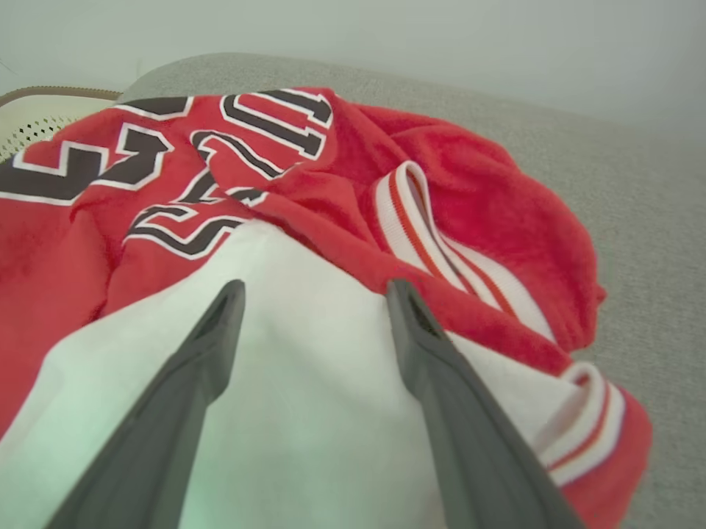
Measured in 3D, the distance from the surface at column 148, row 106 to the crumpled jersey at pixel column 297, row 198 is 9 cm.
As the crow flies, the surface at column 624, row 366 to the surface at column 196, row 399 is 17 cm.
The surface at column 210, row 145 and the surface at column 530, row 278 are 13 cm apart.
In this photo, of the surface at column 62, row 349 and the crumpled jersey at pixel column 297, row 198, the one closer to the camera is the surface at column 62, row 349.
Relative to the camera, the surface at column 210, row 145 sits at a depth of 14 cm.
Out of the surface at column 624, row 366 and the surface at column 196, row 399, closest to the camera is the surface at column 196, row 399.
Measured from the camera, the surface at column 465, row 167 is 14 cm away.
